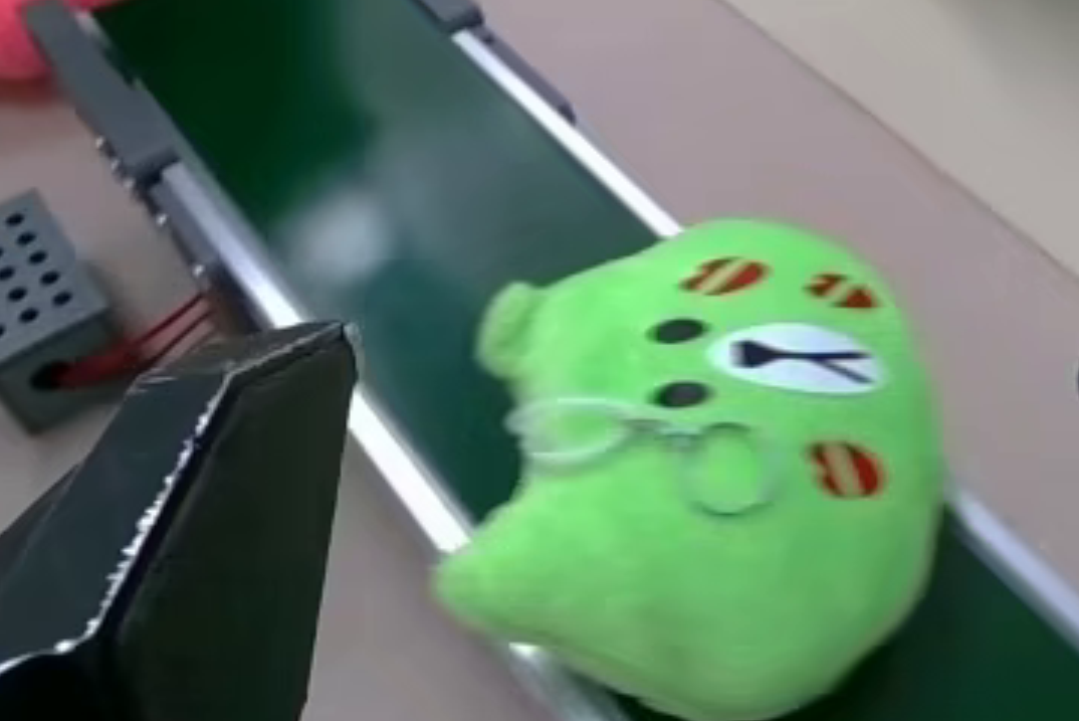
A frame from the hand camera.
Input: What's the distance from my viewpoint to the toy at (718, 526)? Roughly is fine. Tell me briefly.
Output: Somewhere near 21 cm.
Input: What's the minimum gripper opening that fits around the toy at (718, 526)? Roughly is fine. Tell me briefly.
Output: It measures about 8 cm.
